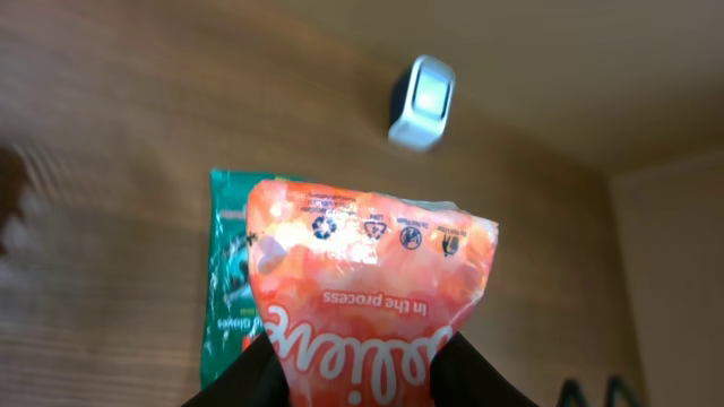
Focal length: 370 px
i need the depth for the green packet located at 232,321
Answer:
Looks like 41.7 centimeters.
